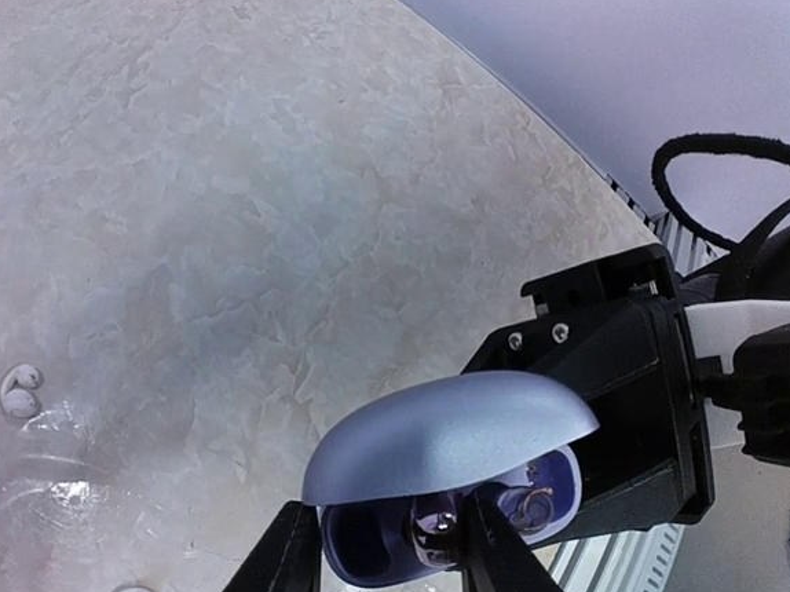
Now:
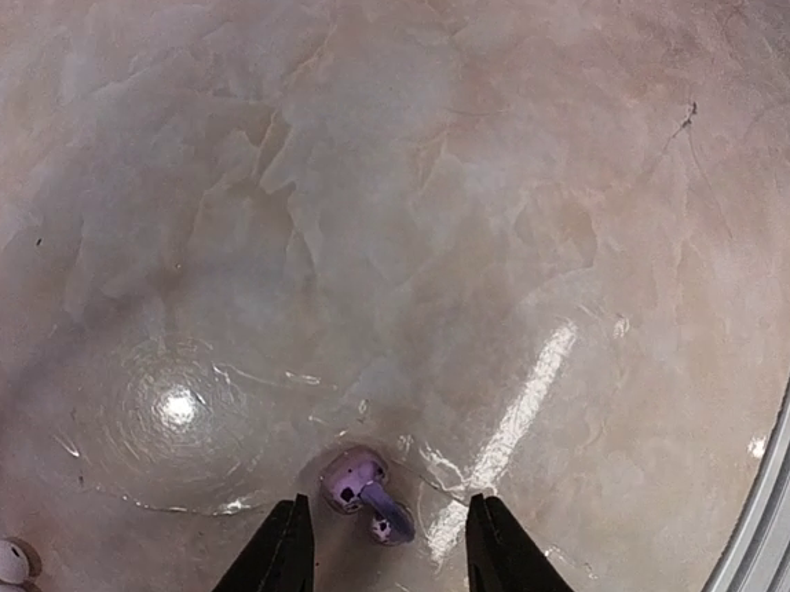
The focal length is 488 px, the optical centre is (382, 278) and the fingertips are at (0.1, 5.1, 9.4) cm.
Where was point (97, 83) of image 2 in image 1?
[195, 313]
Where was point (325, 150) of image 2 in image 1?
[327, 382]
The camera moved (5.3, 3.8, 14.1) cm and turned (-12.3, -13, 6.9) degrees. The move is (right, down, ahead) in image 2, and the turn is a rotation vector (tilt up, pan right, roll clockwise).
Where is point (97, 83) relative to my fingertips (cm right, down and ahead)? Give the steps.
Match in image 1: (195, 313)
Lens distortion: too large to triangulate
Depth by eye ≈ 13.8 cm
Right of the camera ≈ -9.8 cm
Down from the camera ≈ -6.7 cm
From the fingertips = (right, down, depth) − fingertips = (-9.8, -6.7, 13.8) − (0.1, 5.1, 9.4) = (-9.9, -11.8, 4.4) cm
Is that point where the fingertips would close? no
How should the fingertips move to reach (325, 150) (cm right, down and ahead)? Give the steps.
Match in image 1: (327, 382)
Lens distortion: small
With the camera's turn undone = (327, 382) rotated by (12.3, 13, -6.9) degrees = (445, 275)
Shift in y = 275 − 150 = 125 px
Pixels from centre = 275 − 278 = -3 px
Depth = (focal length × move down − pixels from centre × move ahead) ÷ shift = (488 × 3.8 − (-3) × 14.1) ÷ 125 = (1854.4 − (-42.3)) ÷ 125 = 1896.7 ÷ 125 = 15.2 cm
Right of the camera = (x − centre x) × depth ÷ focal length = (325 − 382) × 15.2 ÷ 488 = -1.8 cm
Down from the camera = (y − centre y) × depth ÷ focal length = (150 − 278) × 15.2 ÷ 488 = -4.0 cm
From the fingertips = (right, down, depth) − fingertips = (-1.8, -4.0, 15.2) − (0.1, 5.1, 9.4) = (-1.9, -9.1, 5.8) cm
Is that point where the fingertips would close? no
